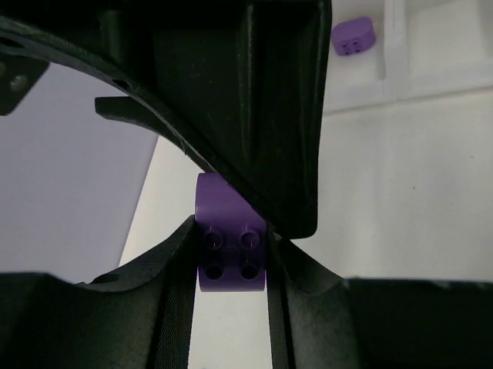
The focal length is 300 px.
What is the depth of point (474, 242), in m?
0.309
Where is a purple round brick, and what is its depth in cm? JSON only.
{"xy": [353, 36], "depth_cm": 45.1}
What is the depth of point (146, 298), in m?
0.065
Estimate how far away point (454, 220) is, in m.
0.325
